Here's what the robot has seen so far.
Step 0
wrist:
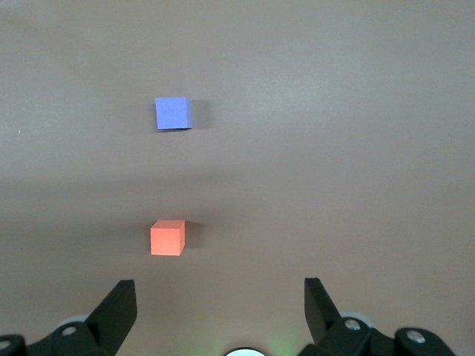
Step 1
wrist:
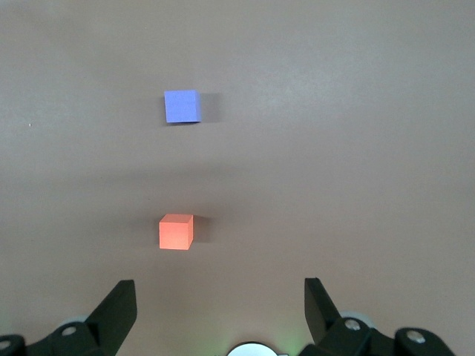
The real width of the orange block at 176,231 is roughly 7.8 cm.
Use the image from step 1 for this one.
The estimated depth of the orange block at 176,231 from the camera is 60.3 cm.
